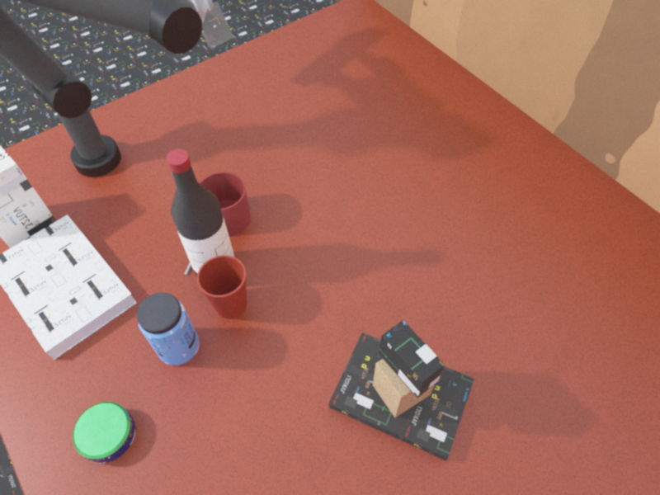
Camera distance of the bottle at column 196, row 214 (millimetres)? No need to be exact. -> Approximately 838 millimeters.
What is the depth value of the can at column 104, row 432 (millimetres)? No need to be exact. -> It's roughly 827 millimeters from the lens.
Compute the depth of point column 214, row 272 in camera coordinates. (Unit: millimetres) No need to be exact. -> Looks like 940 millimeters.
